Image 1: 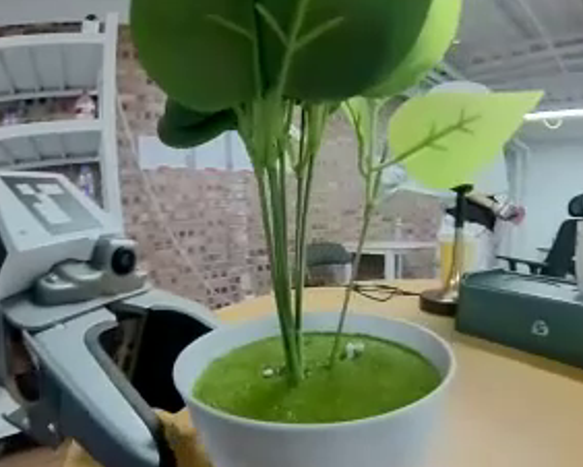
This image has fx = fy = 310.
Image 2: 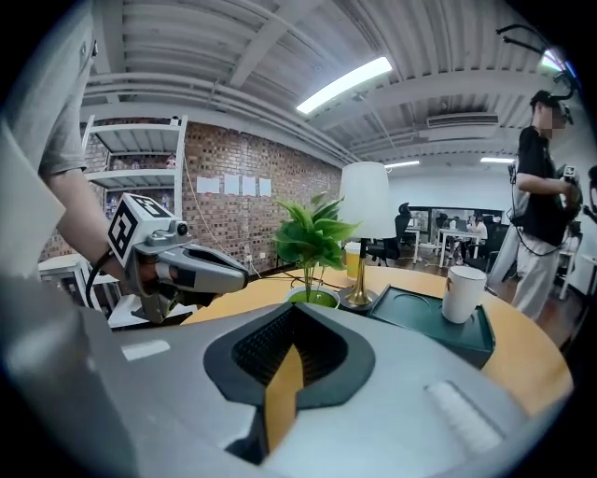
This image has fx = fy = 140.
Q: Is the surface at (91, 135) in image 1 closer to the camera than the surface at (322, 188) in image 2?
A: Yes
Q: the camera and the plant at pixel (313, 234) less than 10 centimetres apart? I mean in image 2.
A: No
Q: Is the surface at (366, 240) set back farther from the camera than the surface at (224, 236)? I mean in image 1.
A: Yes
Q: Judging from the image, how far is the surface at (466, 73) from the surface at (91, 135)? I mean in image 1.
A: 377 centimetres
